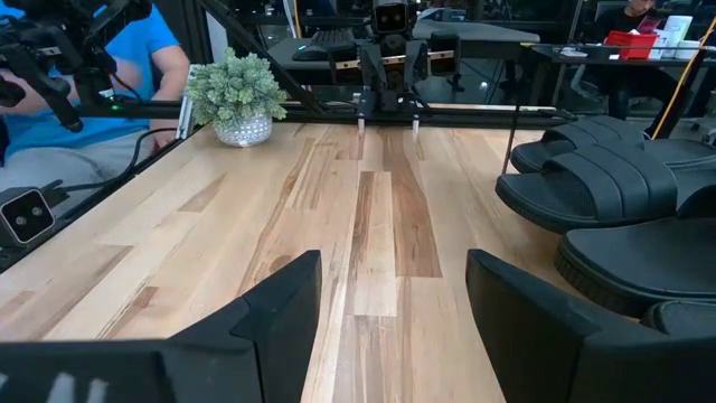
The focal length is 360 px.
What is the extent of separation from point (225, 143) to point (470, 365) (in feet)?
1.73

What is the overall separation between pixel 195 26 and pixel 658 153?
0.74 metres

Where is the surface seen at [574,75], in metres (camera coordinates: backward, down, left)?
(-3.162, -1.122, -1.832)

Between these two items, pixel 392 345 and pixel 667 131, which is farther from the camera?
pixel 667 131

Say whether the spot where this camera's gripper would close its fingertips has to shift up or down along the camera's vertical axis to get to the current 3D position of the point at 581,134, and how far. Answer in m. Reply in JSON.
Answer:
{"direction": "up", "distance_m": 0.092}

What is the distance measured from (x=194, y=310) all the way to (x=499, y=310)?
27.8 cm

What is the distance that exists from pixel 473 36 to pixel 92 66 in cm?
90.1

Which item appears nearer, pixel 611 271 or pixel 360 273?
pixel 611 271

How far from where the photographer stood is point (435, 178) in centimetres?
51.9

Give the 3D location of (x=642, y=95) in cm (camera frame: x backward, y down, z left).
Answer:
(-268.9, -80.6, -207.3)

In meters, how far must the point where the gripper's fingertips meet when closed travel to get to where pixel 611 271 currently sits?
0.22

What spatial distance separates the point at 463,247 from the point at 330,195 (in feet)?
0.60

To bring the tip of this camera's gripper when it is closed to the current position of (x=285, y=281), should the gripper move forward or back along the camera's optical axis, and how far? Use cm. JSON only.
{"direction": "back", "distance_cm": 2.7}

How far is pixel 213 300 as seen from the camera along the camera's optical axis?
306 millimetres

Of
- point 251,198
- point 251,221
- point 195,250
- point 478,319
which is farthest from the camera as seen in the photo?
point 251,198

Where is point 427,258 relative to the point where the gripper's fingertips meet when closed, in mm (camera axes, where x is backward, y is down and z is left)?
(-252, 36, -51)

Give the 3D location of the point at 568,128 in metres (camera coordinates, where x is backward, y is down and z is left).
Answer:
(-0.409, -0.085, -0.230)

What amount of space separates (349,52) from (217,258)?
356mm

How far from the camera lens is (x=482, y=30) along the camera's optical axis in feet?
3.62

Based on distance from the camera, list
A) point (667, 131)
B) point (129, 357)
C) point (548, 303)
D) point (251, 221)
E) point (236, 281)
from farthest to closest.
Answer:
point (667, 131) > point (251, 221) > point (236, 281) > point (548, 303) > point (129, 357)

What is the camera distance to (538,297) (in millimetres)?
74

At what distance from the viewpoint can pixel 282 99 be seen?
598mm

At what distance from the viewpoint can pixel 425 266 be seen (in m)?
0.35

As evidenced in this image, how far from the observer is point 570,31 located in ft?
11.44

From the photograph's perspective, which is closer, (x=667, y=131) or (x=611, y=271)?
(x=611, y=271)

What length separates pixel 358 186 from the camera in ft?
1.62

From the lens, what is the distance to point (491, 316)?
0.09m
